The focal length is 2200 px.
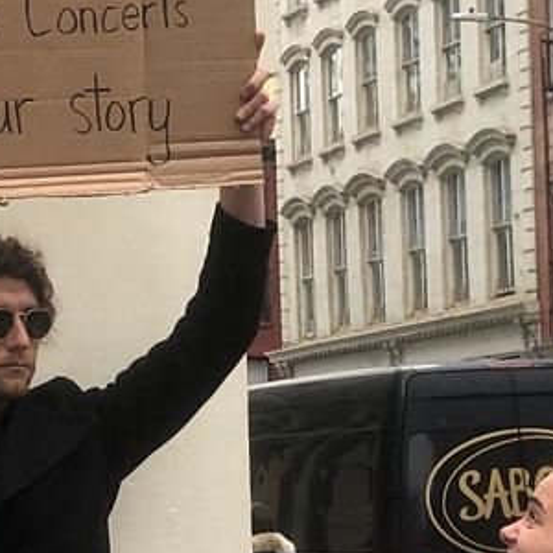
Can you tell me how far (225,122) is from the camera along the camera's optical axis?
3.18 m

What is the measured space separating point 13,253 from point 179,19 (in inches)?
16.6

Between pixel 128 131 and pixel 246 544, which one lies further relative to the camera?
pixel 246 544

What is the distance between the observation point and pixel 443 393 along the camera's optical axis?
1529cm

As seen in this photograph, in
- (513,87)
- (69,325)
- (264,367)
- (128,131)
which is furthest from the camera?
(264,367)

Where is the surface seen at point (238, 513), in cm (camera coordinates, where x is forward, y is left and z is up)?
(385, 7, -41)

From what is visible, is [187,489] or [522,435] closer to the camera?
[187,489]

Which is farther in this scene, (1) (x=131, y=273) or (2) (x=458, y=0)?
(2) (x=458, y=0)

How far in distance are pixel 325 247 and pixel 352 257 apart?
57.7 inches

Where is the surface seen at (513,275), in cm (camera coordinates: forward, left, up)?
(4090, -437, 2)

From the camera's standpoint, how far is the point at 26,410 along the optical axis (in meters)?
3.14

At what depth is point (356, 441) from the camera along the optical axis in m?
15.8

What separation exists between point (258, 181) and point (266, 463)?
14.5 metres

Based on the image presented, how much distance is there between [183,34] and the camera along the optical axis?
3184mm

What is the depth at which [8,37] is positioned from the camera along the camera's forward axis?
310 cm

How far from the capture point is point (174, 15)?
3185 mm

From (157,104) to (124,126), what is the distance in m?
0.06

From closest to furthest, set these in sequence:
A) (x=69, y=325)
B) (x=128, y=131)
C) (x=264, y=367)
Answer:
1. (x=128, y=131)
2. (x=69, y=325)
3. (x=264, y=367)

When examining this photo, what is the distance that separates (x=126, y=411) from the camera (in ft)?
10.9

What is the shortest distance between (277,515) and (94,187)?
14.1m

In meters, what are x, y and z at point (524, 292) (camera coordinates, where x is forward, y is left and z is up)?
(40.41, -4.51, -0.28)

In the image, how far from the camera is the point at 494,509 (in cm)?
1518

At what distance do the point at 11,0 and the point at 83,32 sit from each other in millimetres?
112
